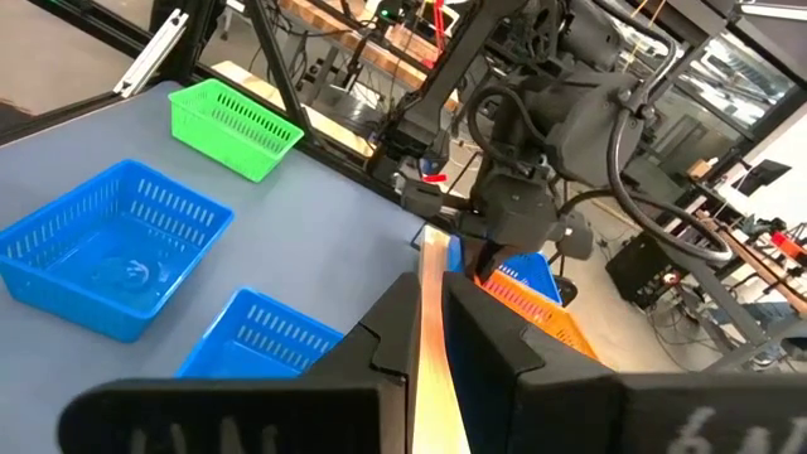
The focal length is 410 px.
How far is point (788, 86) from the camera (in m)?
4.08
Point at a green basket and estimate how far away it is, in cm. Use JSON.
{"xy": [261, 130], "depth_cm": 61.0}
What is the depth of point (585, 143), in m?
0.28
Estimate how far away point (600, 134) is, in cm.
27.8
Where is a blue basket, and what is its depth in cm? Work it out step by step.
Pixel: (98, 256)
Endpoints: (49, 311), (158, 172)
Apparent span = sqrt((158 - 49)**2 + (311 - 172)**2) = 177 px
Actual span ~ 14.9 cm
Depth = focal length * actual span / apparent span = 410 * 14.9 / 177 = 34.5 cm
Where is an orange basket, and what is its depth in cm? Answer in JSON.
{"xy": [527, 303], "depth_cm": 50.4}
